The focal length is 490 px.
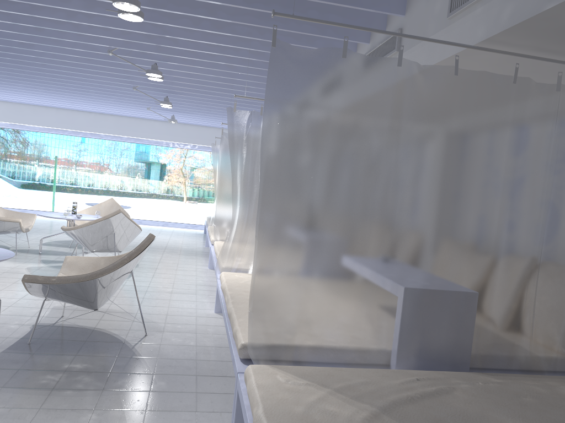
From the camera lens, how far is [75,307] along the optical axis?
416 centimetres

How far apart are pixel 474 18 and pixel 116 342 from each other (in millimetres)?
2992

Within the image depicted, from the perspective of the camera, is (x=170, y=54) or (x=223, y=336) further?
(x=170, y=54)

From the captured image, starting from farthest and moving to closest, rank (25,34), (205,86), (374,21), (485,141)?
(205,86)
(25,34)
(374,21)
(485,141)

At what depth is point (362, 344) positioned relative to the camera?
7.89 ft

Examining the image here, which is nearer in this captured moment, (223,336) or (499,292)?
(499,292)

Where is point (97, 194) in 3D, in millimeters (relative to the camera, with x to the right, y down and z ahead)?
(-4843, -440, 12802)

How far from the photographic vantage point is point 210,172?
13275 mm

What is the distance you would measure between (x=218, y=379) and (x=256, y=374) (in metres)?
1.00

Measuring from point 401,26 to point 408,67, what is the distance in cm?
124

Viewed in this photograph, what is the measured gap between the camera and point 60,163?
1260cm

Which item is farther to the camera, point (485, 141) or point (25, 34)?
point (25, 34)

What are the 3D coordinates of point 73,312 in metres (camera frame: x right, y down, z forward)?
(-1.70, 0.83, 3.99)

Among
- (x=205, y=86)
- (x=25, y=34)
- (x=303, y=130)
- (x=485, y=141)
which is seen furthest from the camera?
(x=205, y=86)

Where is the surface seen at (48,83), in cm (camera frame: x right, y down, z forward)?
(-375, -206, 785)

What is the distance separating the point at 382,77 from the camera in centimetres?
234

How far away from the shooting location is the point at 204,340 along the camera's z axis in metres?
3.63

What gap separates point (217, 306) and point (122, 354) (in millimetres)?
1319

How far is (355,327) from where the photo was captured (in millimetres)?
2405

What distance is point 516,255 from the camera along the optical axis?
98.2 inches

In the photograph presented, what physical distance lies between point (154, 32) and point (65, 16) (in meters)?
0.76

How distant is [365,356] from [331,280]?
437mm

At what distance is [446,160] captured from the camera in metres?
2.39
